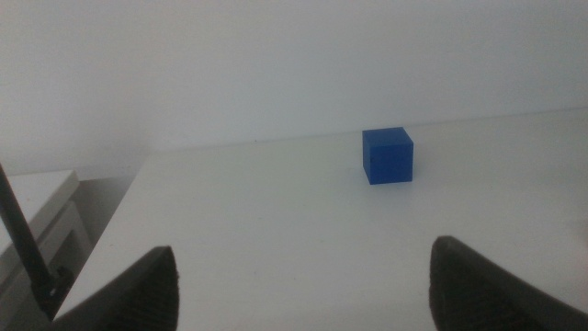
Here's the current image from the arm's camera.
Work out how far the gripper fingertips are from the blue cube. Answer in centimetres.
37.2 cm.
